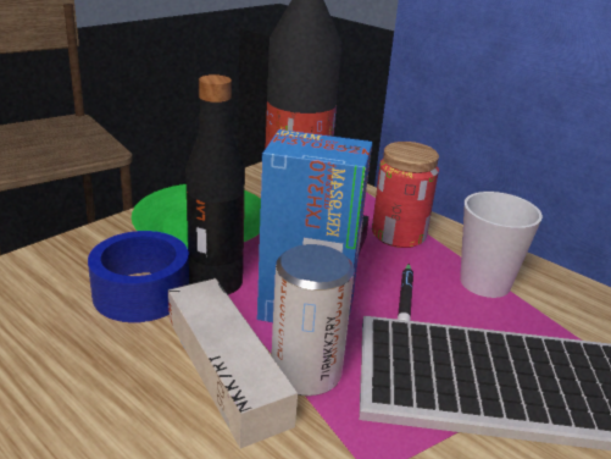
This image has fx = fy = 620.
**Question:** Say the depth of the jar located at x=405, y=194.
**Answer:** 0.742 m.

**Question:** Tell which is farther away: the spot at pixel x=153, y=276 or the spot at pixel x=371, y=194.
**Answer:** The spot at pixel x=371, y=194.

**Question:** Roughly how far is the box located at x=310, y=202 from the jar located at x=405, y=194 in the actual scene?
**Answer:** 0.213 m.

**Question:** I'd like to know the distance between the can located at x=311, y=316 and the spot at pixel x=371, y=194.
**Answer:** 0.434 m.

